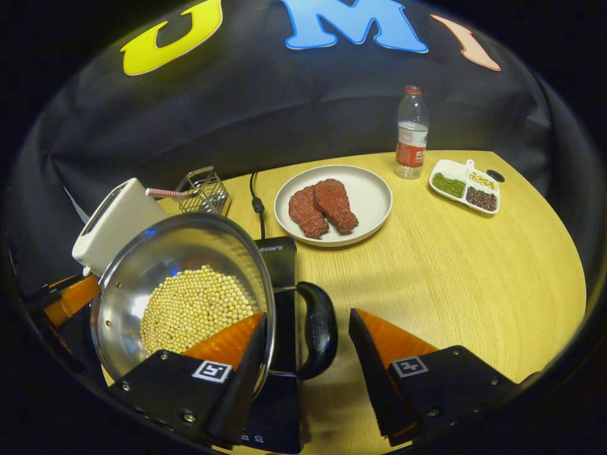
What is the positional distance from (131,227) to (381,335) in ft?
1.277

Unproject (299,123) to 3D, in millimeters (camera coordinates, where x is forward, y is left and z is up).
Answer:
(412, 9, 272)

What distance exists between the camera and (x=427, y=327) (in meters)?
0.188

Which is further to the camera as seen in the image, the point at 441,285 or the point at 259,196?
the point at 259,196

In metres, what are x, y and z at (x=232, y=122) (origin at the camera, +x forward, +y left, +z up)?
(0.387, 0.160, 0.272)

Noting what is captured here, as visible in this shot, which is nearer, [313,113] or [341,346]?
[341,346]

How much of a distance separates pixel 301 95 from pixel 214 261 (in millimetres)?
404

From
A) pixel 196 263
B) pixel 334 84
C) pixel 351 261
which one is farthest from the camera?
pixel 334 84

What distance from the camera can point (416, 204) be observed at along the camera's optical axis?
331 millimetres

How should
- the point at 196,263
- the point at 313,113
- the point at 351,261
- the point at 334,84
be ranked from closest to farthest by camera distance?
the point at 196,263 < the point at 351,261 < the point at 334,84 < the point at 313,113

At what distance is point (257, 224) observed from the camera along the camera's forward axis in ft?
1.204

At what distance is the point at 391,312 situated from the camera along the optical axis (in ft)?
0.710

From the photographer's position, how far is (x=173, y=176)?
476 millimetres

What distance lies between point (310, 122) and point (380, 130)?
0.578ft

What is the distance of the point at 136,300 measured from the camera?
19.5cm

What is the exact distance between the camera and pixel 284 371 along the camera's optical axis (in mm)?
137

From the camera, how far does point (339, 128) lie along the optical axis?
0.426m

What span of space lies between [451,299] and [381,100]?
0.466 meters

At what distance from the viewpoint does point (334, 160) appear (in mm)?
491

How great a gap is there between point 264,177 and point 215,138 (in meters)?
0.170

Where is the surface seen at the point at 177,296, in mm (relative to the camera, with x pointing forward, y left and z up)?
(204, 157, -97)

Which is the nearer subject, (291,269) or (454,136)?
(291,269)

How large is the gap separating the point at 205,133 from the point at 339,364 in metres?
0.555
